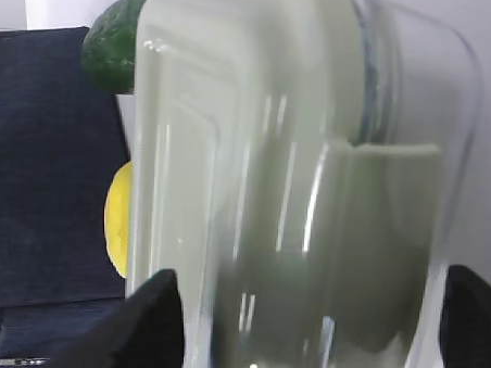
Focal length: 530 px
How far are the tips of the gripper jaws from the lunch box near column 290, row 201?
36 millimeters

